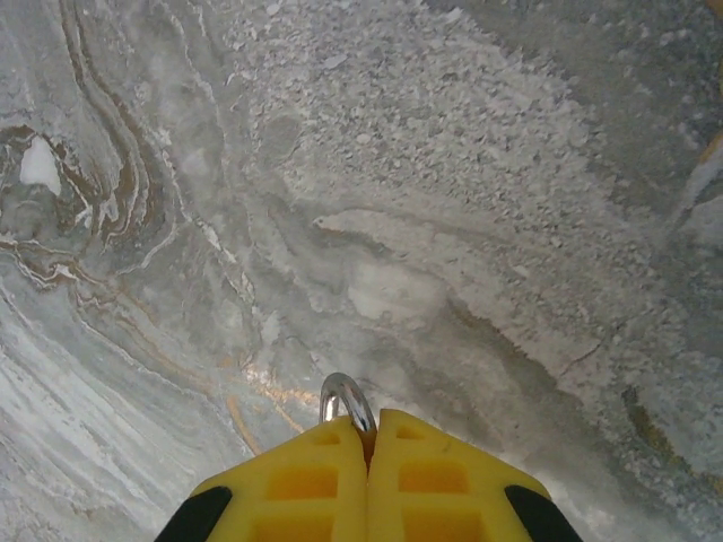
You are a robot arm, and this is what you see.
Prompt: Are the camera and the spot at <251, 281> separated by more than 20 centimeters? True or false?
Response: false

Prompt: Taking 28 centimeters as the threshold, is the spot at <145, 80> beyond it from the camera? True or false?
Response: false

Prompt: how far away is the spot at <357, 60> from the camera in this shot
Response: 10.6 centimeters

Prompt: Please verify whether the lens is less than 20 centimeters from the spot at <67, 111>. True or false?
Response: true

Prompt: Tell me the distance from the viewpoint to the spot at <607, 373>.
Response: 9.3 centimeters

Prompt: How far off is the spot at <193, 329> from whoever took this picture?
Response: 13.4 centimeters

